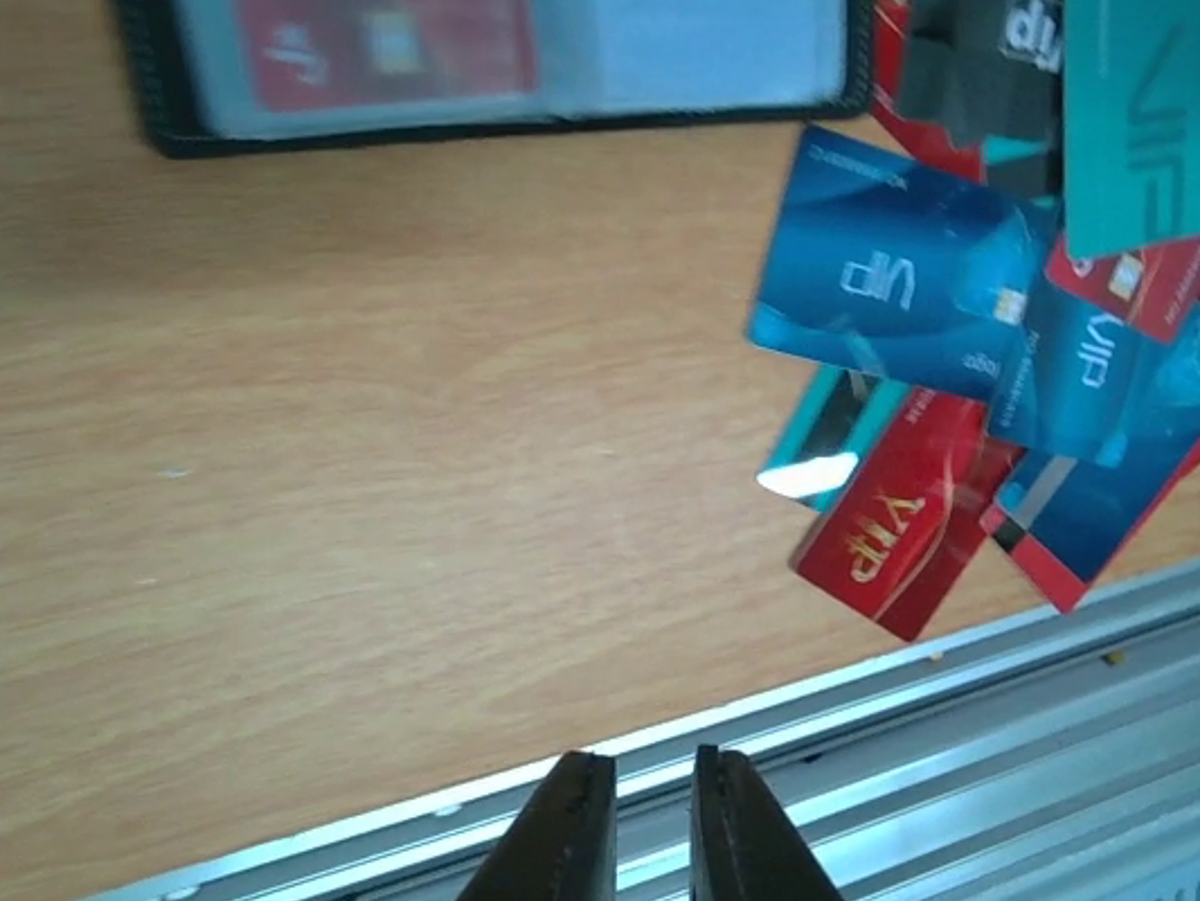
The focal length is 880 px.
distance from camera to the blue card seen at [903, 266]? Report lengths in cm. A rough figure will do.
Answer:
22
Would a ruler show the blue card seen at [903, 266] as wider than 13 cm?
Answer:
No.
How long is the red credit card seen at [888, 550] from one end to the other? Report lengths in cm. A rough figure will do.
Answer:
7
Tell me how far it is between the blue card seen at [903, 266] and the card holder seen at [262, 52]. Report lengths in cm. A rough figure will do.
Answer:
15
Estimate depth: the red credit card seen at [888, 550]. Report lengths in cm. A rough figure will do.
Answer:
25
